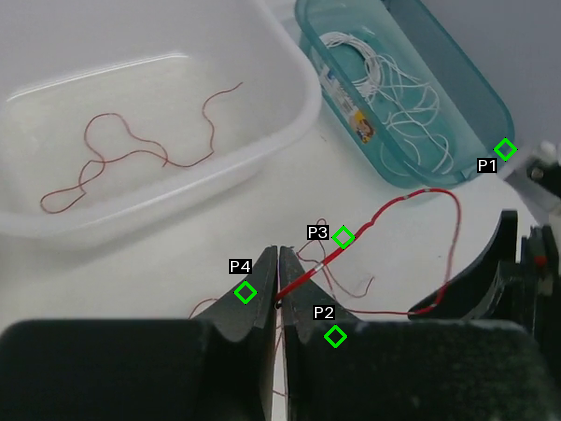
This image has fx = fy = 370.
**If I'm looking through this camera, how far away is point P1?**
approx. 537 millimetres

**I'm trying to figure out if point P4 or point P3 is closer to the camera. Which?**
point P4

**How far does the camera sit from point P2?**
approx. 32 millimetres

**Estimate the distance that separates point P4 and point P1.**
approx. 570 millimetres

